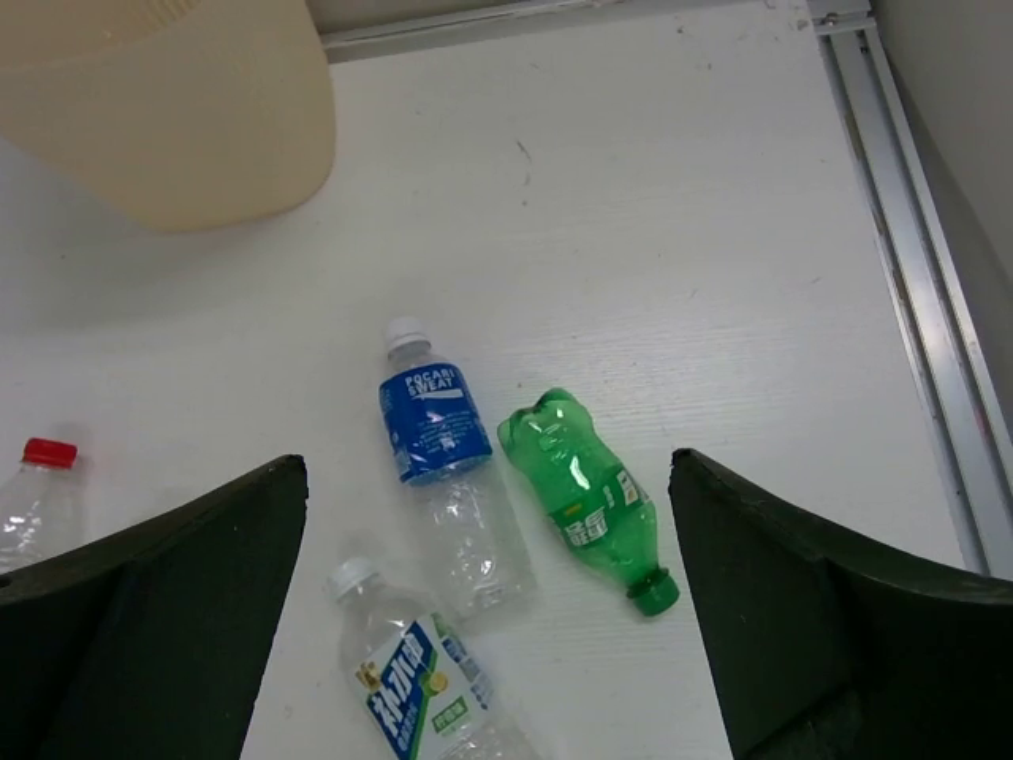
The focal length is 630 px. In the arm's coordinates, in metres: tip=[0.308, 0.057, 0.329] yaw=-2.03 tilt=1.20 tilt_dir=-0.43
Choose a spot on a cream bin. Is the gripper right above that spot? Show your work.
Cream bin: at (173, 113)
Spot straight below the gripper: (547, 548)
Offset right in the picture ≈ -0.219 m
Offset up in the picture ≈ 0.259 m
Picture right, in the arm's axes = (cos(yaw), sin(yaw)) = (cos(-2.03), sin(-2.03)) = (-0.443, -0.896)
Picture up, in the arm's axes = (-sin(yaw), cos(yaw)) = (0.896, -0.443)
Move = offset right × picture right + offset up × picture up = -0.219 × (-0.443, -0.896) + 0.259 × (0.896, -0.443) = (0.329, 0.081) m
Goal = tip + move = (0.308, 0.057) + (0.329, 0.081) = (0.637, 0.138) m
Distance to move = √(0.329² + 0.081²) = 0.339 m
Lined up (within 0.02 m)? 0.339 ≥ 0.02, so no
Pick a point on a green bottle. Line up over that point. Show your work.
Green bottle: at (583, 491)
Spot straight below the gripper: (547, 548)
Offset right in the picture ≈ 0.026 m
Offset up in the picture ≈ 0.031 m
Picture right, in the arm's axes = (cos(yaw), sin(yaw)) = (cos(-2.03), sin(-2.03)) = (-0.443, -0.896)
Picture up, in the arm's axes = (-sin(yaw), cos(yaw)) = (0.896, -0.443)
Move = offset right × picture right + offset up × picture up = 0.026 × (-0.443, -0.896) + 0.031 × (0.896, -0.443) = (0.016, -0.037) m
Goal = tip + move = (0.308, 0.057) + (0.016, -0.037) = (0.324, 0.020) m
Distance to move = √(0.016² + (-0.037)²) = 0.040 m
Lined up to begin with (within 0.02 m)? 0.040 ≥ 0.02, so no
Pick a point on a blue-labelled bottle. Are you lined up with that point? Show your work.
Blue-labelled bottle: at (431, 423)
Spot straight below the gripper: (547, 548)
Offset right in the picture ≈ -0.070 m
Offset up in the picture ≈ 0.077 m
Picture right, in the arm's axes = (cos(yaw), sin(yaw)) = (cos(-2.03), sin(-2.03)) = (-0.443, -0.896)
Picture up, in the arm's axes = (-sin(yaw), cos(yaw)) = (0.896, -0.443)
Move = offset right × picture right + offset up × picture up = -0.070 × (-0.443, -0.896) + 0.077 × (0.896, -0.443) = (0.100, 0.029) m
Goal = tip + move = (0.308, 0.057) + (0.100, 0.029) = (0.408, 0.086) m
Distance to move = √(0.100² + 0.029²) = 0.104 m
Lined up (within 0.02 m)? 0.104 ≥ 0.02, so no
